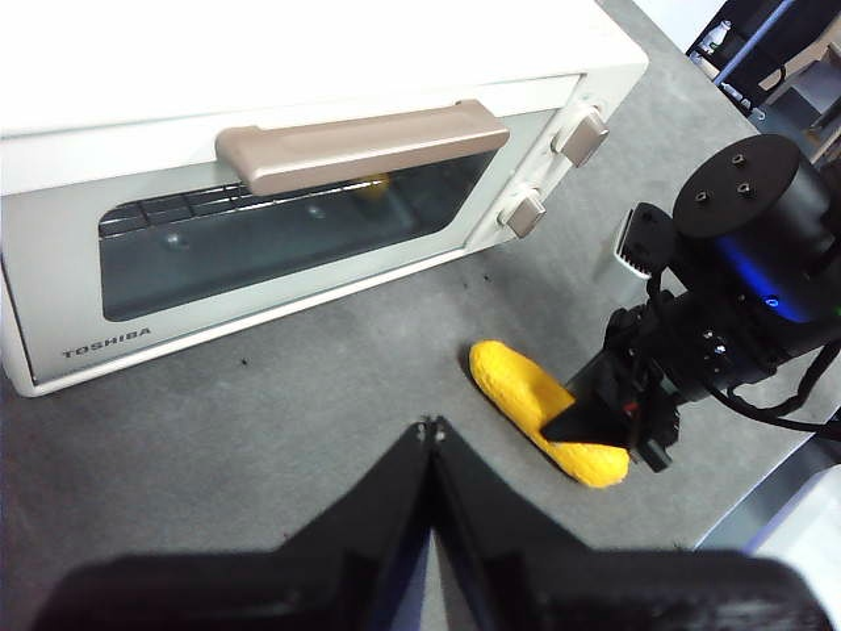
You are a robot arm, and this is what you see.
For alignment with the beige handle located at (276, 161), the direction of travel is left.
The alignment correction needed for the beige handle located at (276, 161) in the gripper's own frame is 6 centimeters to the left and 5 centimeters up.
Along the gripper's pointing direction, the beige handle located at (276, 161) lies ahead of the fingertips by 12 centimeters.
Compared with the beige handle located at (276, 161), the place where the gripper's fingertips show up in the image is lower.
